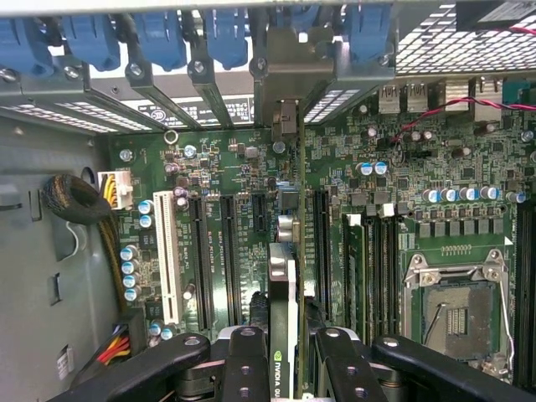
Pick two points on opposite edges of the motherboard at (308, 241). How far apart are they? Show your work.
Actual span ≈ 27.4 cm
Opposite edges: (121, 239), (516, 245)
Span in pixels = sqrt((516 - 121)^2 + (245 - 239)^2) = 395 px
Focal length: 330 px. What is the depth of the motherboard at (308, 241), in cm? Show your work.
Depth = focal length * actual span / span in pixels = 330 * 27.4 / 395 = 22.9 cm
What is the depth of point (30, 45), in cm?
9.2
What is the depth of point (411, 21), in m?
0.112
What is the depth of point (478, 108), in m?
0.191
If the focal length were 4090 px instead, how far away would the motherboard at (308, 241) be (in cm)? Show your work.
Depth = focal length * actual span / span in pixels = 4090 * 27.4 / 395 = 283.7 cm
